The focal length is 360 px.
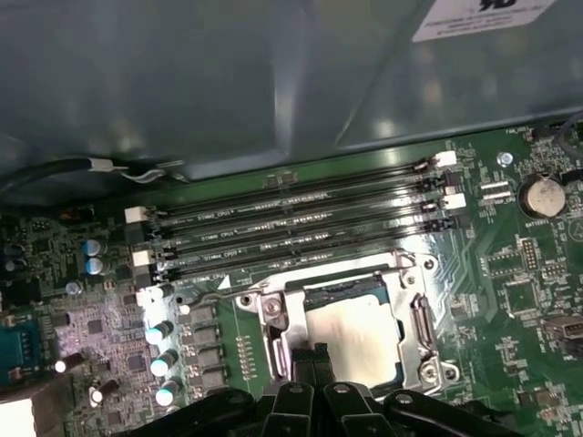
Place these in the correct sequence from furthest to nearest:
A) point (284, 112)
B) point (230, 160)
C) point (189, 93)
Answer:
point (230, 160) > point (284, 112) > point (189, 93)

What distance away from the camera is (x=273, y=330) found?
0.176 m

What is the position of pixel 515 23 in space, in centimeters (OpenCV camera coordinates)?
(5.4, -4.8, 8.5)

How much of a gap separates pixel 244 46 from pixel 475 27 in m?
0.055

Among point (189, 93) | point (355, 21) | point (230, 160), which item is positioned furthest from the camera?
point (230, 160)

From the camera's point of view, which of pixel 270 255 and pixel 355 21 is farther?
pixel 270 255

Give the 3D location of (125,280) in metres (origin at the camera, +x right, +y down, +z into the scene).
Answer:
(-0.081, 0.029, 0.178)

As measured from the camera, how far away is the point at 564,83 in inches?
5.54

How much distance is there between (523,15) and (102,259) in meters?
0.187

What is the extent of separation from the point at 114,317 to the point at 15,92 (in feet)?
0.406

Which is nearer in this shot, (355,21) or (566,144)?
(355,21)

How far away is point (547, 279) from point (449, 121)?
100 millimetres

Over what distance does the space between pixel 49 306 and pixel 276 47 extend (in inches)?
6.65

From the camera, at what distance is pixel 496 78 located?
120 mm

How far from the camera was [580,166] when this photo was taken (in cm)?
19.0

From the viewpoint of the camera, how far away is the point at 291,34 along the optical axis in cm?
7.7

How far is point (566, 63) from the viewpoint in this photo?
4.69 inches

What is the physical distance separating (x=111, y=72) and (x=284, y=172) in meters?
0.109

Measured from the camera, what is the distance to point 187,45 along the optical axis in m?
0.076

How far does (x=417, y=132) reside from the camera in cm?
17.5

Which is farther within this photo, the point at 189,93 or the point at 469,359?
the point at 469,359

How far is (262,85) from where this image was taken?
0.100 meters

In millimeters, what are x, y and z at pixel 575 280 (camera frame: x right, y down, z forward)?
(150, 31, 187)
